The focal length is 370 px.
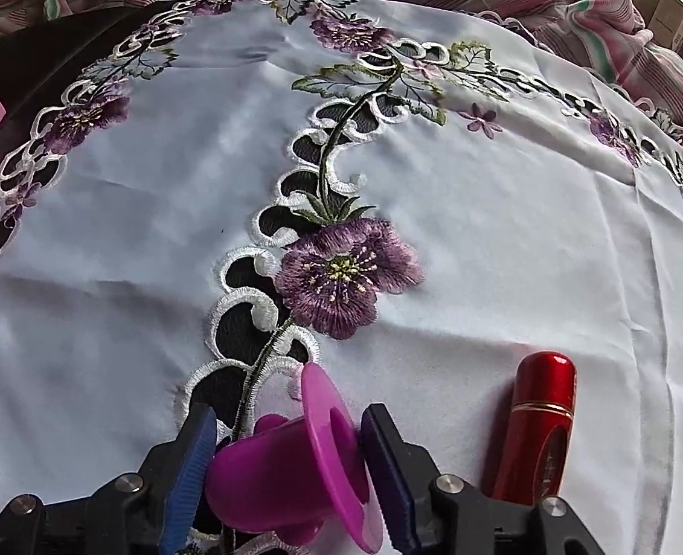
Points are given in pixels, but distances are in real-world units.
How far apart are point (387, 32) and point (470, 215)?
0.613ft

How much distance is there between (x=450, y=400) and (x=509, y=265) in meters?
0.072

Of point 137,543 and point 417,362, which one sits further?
point 417,362

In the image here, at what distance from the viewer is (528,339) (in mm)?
147

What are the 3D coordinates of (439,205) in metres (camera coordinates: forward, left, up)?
(0.174, -0.048, 0.035)

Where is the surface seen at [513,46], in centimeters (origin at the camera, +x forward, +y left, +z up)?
(27.5, -17.0, 21.9)

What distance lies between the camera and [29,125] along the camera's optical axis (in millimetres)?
175

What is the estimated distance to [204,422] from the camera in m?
0.099

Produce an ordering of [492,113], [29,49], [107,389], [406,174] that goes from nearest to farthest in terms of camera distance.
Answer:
[107,389], [406,174], [492,113], [29,49]

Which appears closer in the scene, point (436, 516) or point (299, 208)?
point (436, 516)

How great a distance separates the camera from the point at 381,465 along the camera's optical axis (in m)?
0.090

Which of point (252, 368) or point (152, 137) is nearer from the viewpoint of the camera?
point (252, 368)

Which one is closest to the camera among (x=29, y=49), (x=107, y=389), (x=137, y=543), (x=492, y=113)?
(x=137, y=543)

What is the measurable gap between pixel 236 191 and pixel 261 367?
0.270ft

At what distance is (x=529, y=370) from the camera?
0.409 ft

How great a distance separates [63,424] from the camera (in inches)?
4.01

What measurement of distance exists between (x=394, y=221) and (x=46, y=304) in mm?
159

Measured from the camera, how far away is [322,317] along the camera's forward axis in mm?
139

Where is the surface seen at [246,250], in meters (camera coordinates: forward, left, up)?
(0.147, 0.038, 0.011)

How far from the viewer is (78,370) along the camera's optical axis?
0.113m

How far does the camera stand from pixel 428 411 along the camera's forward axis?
127 mm

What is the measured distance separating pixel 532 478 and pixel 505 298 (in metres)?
0.079

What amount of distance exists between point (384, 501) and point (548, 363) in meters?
0.082
